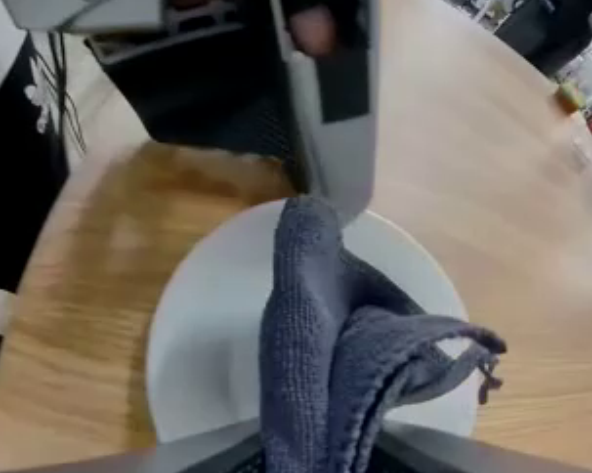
So is the point at (544, 247) further from the camera than 0.4 meters, would you say? Reply YES or NO.

NO

Judging from the image, how far is the point at (280, 155) from the point at (393, 106)? No need to be exact.

0.14 meters

Range to the point at (280, 155)? No need to be exact.

0.14 meters

If I'm looking through this camera, how far away is the point at (497, 305)? No need to be exact.

0.17 meters

Would you say the point at (464, 423) or the point at (440, 258) is farther from the camera?

The point at (440, 258)

Let me know the depth of the point at (393, 106). No need to be exact.

0.23 meters

